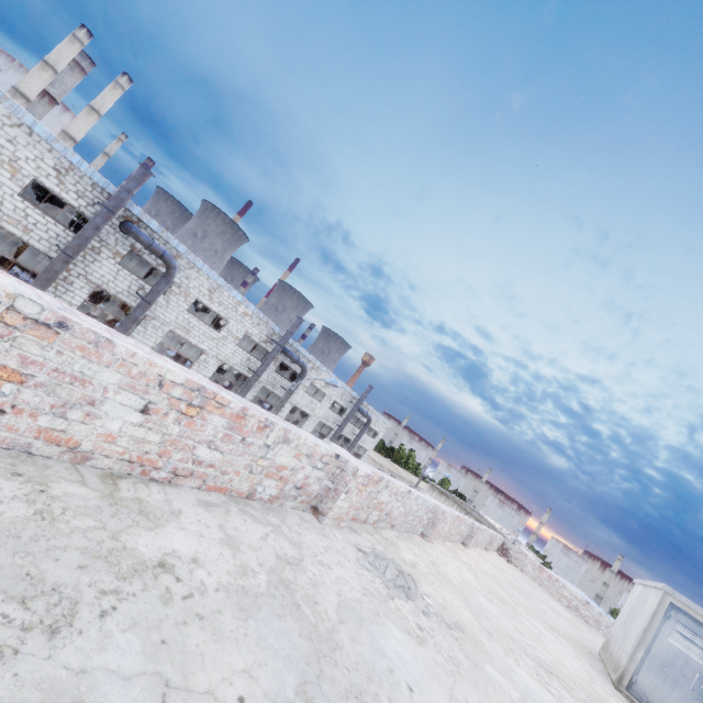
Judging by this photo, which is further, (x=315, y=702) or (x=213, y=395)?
(x=213, y=395)

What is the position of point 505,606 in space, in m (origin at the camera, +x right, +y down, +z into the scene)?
(3.15, 5.22, 7.18)

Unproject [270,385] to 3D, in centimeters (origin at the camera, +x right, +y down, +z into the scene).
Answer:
(-672, 279, 2927)

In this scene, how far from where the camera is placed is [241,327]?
2519 cm

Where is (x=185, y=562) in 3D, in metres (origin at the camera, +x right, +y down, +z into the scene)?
(-0.99, 1.26, 2.10)

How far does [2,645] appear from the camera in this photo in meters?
1.17

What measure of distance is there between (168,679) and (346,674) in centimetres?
121

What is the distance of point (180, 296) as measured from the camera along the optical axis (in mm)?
21453

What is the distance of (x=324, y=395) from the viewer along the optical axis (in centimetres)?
3472

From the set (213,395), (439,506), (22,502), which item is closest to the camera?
(22,502)

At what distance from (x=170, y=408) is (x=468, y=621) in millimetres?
4824

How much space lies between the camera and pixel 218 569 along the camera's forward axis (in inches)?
88.3

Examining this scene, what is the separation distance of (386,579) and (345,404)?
111 feet

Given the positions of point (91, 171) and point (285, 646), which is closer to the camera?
point (285, 646)

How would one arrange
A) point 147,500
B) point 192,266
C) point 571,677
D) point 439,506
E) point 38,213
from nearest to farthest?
point 147,500, point 571,677, point 439,506, point 38,213, point 192,266

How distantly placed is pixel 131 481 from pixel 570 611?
811 inches

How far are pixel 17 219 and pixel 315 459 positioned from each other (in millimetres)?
19575

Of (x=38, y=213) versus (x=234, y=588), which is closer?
(x=234, y=588)

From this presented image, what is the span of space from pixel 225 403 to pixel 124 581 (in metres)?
1.34

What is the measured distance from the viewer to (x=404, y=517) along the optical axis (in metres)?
6.75

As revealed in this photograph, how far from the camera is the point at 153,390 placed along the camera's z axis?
7.84ft

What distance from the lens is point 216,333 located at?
24078 millimetres

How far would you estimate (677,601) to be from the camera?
23.8 ft
